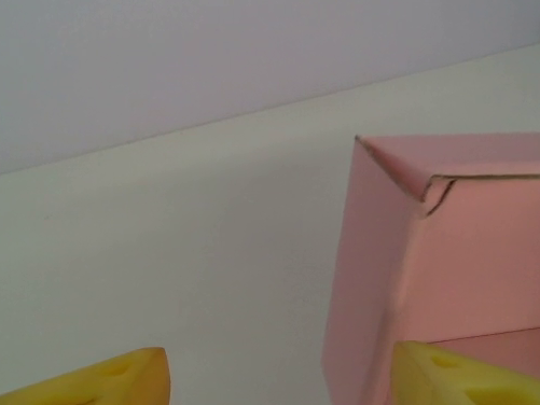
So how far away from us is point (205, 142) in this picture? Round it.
54 cm.

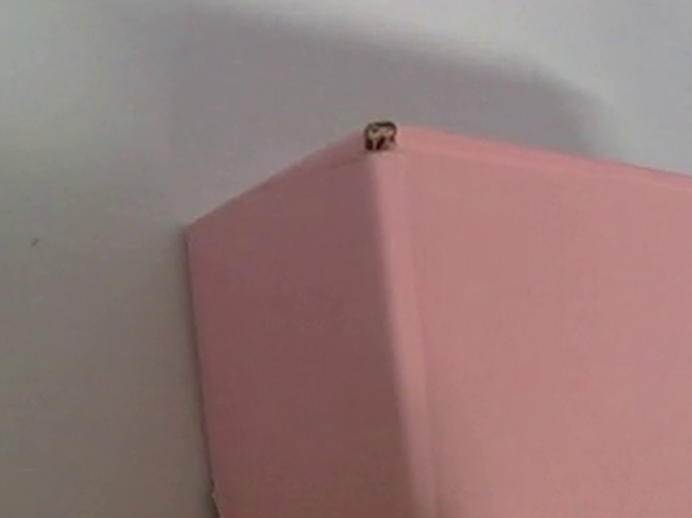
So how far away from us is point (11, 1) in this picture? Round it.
11 cm.

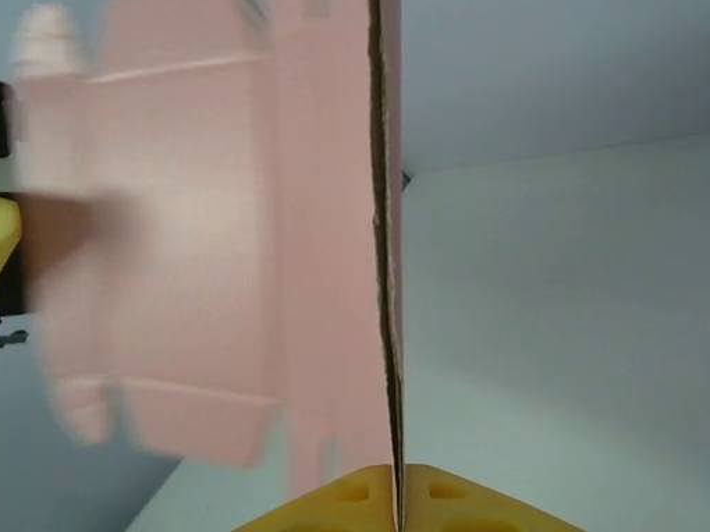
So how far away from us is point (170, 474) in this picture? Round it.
76 cm.

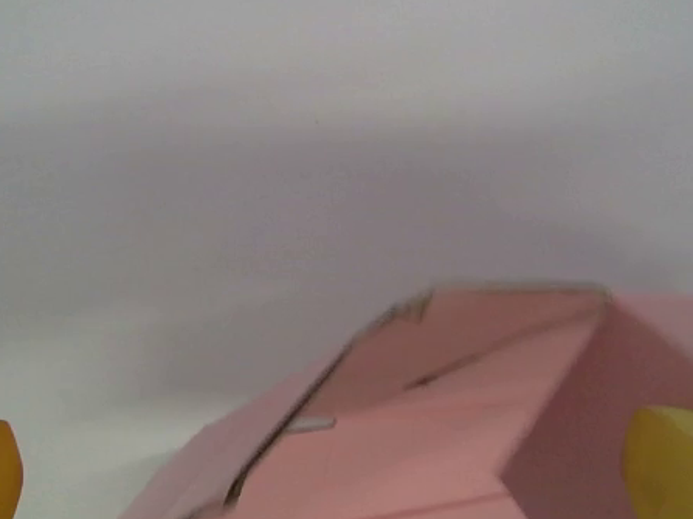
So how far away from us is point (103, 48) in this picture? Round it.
29 cm.

